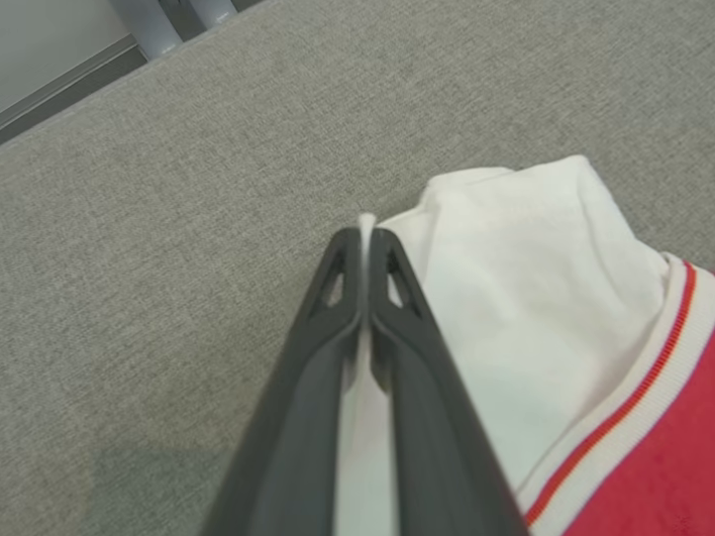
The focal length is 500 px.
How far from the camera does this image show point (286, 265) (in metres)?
0.166

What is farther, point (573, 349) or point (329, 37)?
point (329, 37)

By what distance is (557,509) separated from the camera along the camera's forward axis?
14.6 centimetres

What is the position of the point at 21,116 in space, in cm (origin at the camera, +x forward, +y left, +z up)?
(48.5, 34.7, 15.6)

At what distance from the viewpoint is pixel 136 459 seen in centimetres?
15.1

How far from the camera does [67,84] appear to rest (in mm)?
488

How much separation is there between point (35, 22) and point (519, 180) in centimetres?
47.0

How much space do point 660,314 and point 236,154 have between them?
149mm

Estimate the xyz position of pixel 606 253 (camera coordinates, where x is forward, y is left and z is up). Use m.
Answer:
(0.154, -0.077, 0.005)

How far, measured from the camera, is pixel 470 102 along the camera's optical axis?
0.604 feet

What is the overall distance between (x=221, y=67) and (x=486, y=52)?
108 millimetres

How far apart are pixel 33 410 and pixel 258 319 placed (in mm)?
74

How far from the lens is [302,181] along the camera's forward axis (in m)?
0.175

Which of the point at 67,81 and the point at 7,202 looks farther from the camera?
the point at 67,81

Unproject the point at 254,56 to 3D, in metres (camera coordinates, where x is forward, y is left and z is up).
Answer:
(0.196, 0.042, 0.088)

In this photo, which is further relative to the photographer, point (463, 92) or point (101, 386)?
point (463, 92)

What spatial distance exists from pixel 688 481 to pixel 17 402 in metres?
0.202

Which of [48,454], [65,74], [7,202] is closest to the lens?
[48,454]

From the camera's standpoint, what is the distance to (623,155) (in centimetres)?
17.8

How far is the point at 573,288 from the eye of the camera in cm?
15.5

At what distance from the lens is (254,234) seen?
0.554 ft

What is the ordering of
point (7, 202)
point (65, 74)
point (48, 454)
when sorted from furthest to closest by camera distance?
point (65, 74) → point (7, 202) → point (48, 454)

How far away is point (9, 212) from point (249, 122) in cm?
9.3
